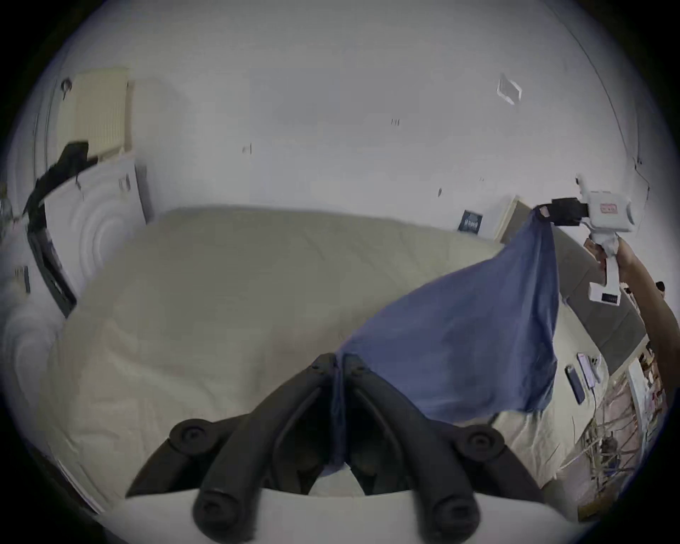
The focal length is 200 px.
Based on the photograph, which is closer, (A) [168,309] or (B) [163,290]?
(A) [168,309]

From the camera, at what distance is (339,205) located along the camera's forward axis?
0.94 m

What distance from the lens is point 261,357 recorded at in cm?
31.0

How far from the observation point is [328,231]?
727mm

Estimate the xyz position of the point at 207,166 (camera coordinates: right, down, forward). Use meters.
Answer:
(-0.626, -0.498, 0.725)

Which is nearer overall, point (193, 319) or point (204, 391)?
point (204, 391)

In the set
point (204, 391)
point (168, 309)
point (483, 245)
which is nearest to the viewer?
point (204, 391)

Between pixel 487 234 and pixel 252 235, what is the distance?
1.42 metres

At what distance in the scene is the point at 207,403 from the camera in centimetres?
22.3

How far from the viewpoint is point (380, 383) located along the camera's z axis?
0.262 ft

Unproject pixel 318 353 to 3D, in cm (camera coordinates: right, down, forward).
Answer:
(-3.8, 14.4, 33.8)

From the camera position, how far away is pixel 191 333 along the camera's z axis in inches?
12.04

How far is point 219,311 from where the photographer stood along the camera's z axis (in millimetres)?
363

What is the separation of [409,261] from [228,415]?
2.070 feet

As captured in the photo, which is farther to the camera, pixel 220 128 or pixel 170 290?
pixel 220 128

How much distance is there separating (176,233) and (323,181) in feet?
2.16

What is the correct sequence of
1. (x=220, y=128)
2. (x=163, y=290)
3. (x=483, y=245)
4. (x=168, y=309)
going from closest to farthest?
(x=168, y=309), (x=163, y=290), (x=220, y=128), (x=483, y=245)

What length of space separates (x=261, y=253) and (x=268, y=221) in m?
0.24

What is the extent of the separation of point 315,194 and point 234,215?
377mm

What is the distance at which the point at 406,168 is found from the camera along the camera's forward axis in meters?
0.86

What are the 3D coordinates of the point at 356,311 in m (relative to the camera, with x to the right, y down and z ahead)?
(0.035, 0.085, 0.434)

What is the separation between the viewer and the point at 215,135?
25.38 inches

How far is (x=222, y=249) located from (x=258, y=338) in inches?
13.53
